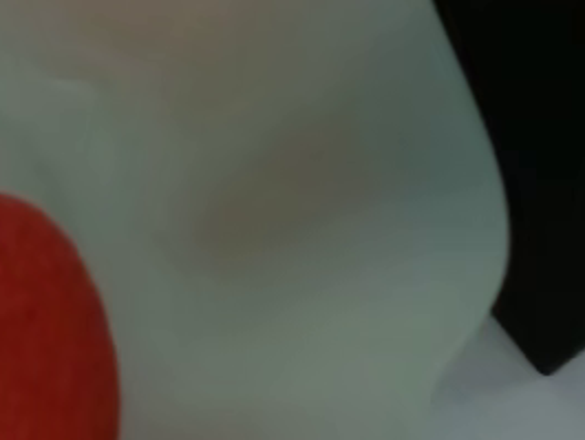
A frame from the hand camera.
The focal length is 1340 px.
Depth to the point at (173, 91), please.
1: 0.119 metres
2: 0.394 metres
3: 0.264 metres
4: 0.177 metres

3

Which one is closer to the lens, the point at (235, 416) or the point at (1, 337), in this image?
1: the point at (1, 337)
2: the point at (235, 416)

1

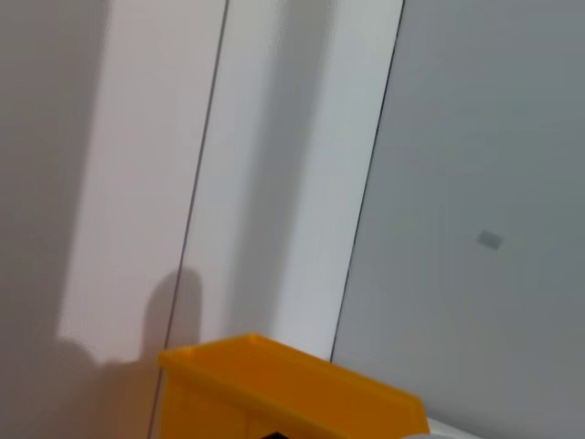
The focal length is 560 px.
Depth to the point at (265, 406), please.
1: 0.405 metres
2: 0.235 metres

1

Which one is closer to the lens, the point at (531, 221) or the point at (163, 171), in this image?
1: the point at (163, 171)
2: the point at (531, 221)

1

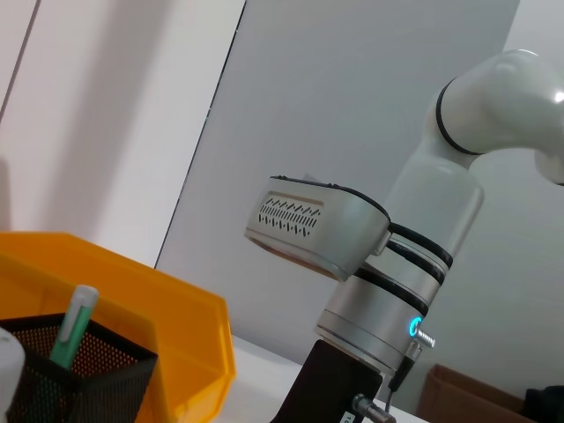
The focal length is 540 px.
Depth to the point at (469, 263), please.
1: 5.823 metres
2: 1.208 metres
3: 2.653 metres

3

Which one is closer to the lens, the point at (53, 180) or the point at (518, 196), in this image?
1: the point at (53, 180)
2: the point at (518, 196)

1

